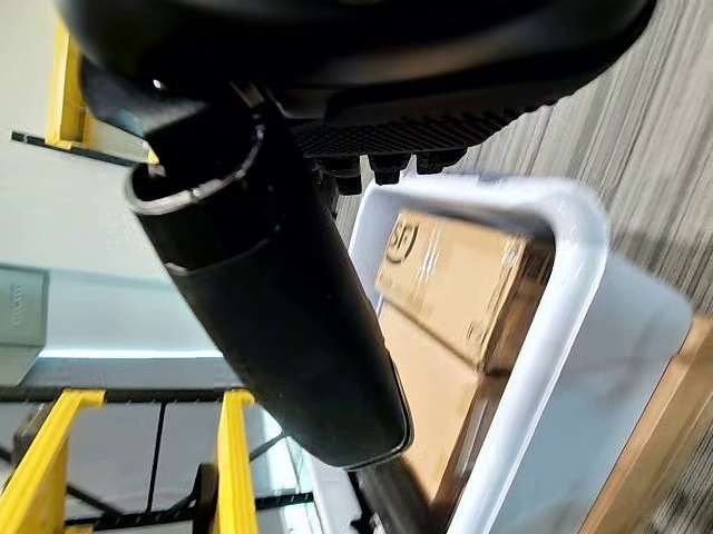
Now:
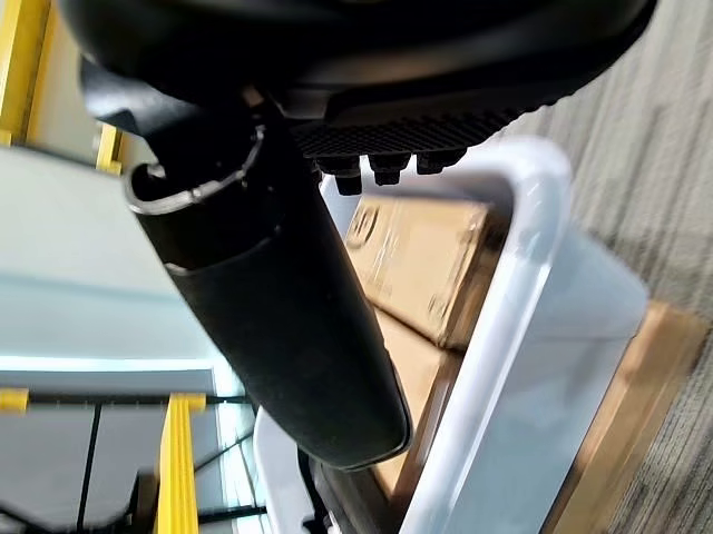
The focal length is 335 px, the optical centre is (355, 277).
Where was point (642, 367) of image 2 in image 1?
[684, 382]
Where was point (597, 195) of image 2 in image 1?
[648, 192]
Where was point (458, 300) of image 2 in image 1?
[497, 326]
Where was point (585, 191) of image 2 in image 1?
[635, 188]
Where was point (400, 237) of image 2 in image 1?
[439, 255]
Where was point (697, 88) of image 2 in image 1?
out of view
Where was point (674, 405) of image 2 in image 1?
out of view
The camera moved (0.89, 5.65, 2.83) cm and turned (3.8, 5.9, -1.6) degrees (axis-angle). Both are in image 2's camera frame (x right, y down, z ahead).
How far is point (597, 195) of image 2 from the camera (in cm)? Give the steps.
Same point in image 1: (648, 192)
Lens distortion: small
Without the rotation = (648, 192) rotated by (-3.8, -5.9, 1.6) degrees = (590, 228)
Shift in y = 228 - 195 = 33 px
Pixels from centre = 228 - 277 = -49 px
Depth = (focal length · move down - pixels from centre · move ahead) / shift = (335 · 5.65 - (-49) · 2.83) / 33 = (1892.75 - (-138.67)) / 33 = 2031.42 / 33 = 61.6 cm
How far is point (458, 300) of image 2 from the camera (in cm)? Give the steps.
Same point in image 1: (497, 326)
Lens distortion: small
Without the rotation = (497, 326) rotated by (-3.8, -5.9, 1.6) degrees = (458, 350)
Shift in y = 350 - 300 = 50 px
Pixels from centre = 350 - 277 = 73 px
Depth = (focal length · move down - pixels from centre · move ahead) / shift = (335 · 5.65 - 73 · 2.83) / 50 = (1892.75 - 206.59) / 50 = 1686.16 / 50 = 33.7 cm
